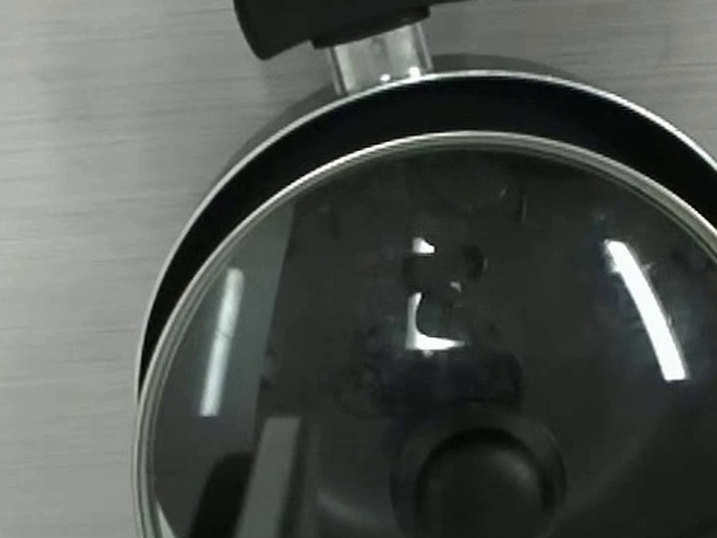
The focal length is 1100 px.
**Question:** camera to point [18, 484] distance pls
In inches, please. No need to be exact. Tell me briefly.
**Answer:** Close to 21 inches.

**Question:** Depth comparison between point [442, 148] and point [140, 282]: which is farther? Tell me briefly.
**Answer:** Probably point [140, 282].

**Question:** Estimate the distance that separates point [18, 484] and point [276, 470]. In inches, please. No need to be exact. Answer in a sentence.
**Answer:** That's roughly 17 inches.

